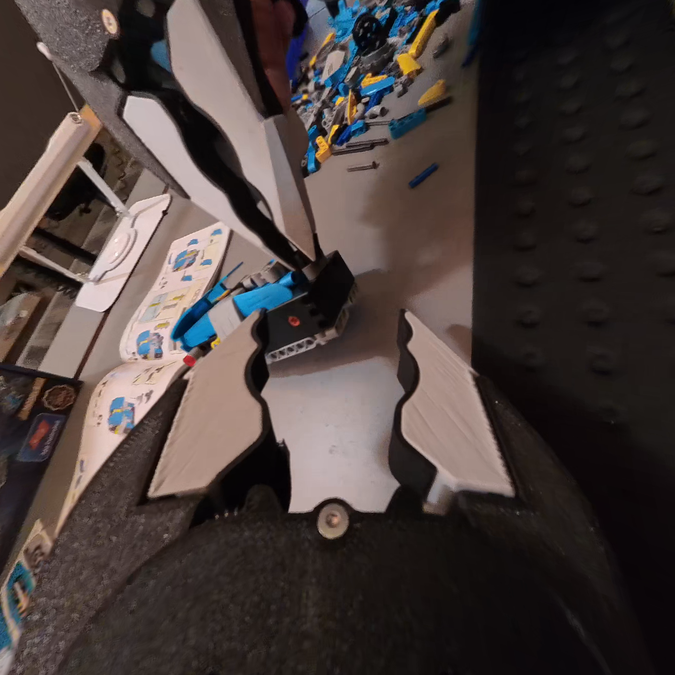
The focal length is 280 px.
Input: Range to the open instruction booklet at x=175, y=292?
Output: I'd estimate 0.333 m.
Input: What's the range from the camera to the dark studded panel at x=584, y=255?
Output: Approximately 0.131 m.
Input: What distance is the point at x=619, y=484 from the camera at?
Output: About 0.100 m.
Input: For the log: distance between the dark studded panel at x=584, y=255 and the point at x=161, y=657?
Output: Straight line: 0.185 m.
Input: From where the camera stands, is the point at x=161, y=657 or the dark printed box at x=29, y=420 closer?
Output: The point at x=161, y=657 is closer to the camera.
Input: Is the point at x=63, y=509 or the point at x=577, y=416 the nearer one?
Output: The closer one is the point at x=577, y=416.
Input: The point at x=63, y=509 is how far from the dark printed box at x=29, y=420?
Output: I get 0.122 m.
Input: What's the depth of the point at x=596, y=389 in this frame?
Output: I'd estimate 0.112 m.
